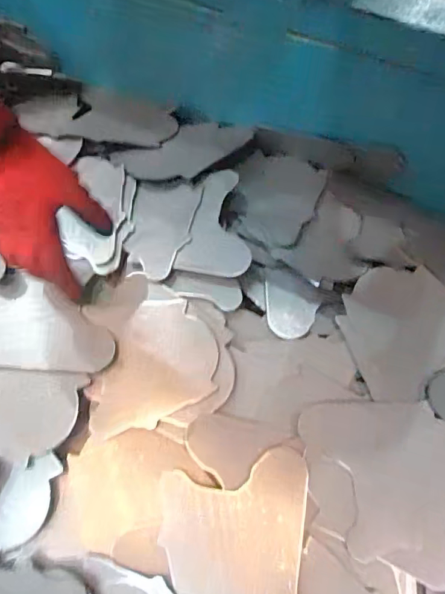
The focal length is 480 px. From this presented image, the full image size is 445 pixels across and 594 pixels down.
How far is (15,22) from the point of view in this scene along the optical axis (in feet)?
1.926

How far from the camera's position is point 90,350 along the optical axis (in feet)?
1.502

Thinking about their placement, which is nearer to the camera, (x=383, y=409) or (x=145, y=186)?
(x=383, y=409)

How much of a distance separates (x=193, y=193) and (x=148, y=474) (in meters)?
0.288

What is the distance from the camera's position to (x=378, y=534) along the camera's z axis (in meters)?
0.390

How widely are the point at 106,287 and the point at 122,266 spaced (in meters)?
0.027

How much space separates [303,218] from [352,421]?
0.724ft

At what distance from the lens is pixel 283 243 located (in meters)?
0.513

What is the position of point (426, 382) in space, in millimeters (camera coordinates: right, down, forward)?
(188, 79, 441)

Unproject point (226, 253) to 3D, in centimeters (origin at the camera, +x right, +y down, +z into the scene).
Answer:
(0.4, -4.5, 49.7)

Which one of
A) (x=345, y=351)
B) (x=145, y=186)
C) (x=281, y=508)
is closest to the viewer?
(x=281, y=508)

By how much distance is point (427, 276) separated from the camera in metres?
0.483

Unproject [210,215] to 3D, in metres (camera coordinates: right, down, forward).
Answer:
(-0.012, -0.086, 0.510)

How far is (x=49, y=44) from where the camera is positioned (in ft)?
1.976

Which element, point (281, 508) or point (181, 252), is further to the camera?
point (181, 252)

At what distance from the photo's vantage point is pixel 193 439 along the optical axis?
430mm

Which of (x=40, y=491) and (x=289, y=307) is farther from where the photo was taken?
(x=289, y=307)

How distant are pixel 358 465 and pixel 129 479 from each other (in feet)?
0.663

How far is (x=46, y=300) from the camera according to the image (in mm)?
474

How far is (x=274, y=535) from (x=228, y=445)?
82 millimetres

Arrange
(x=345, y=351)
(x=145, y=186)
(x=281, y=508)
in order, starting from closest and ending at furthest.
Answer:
(x=281, y=508)
(x=345, y=351)
(x=145, y=186)

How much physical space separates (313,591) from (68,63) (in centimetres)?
63.9

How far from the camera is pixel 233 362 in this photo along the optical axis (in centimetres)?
45.3
